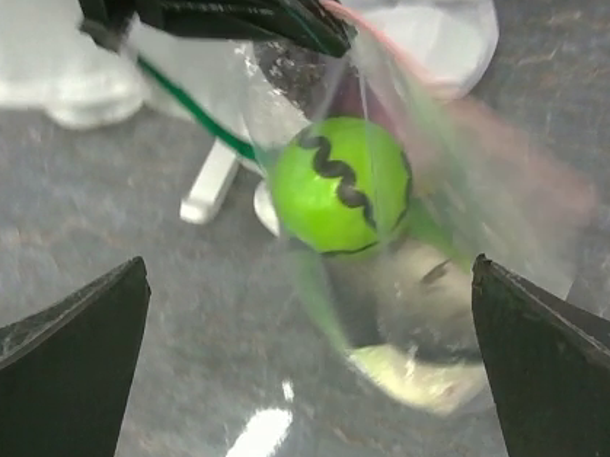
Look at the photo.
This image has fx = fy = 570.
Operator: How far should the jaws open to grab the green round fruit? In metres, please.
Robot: A gripper closing on the green round fruit needs an opening of about 0.077 m.
